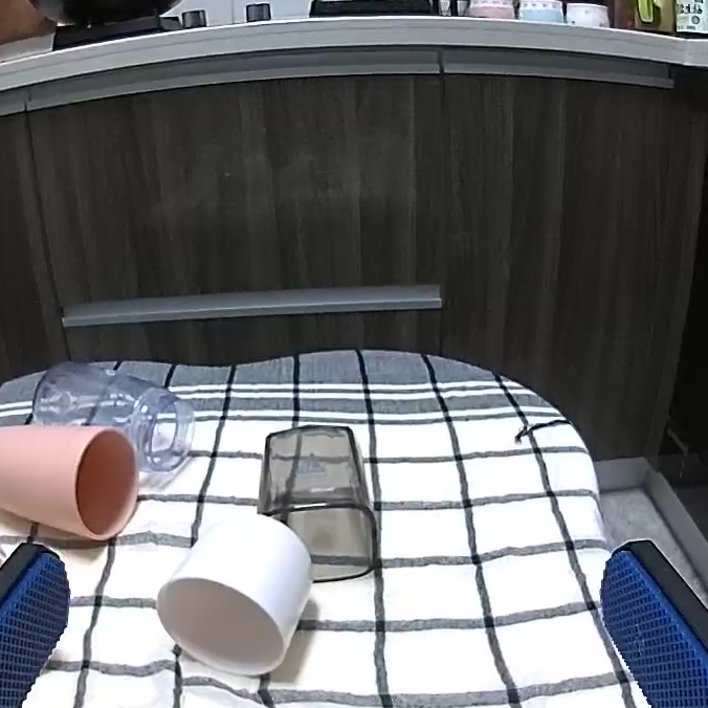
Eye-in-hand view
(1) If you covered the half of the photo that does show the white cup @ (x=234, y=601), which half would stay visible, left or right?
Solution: right
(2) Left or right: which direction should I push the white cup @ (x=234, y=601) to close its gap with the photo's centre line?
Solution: right
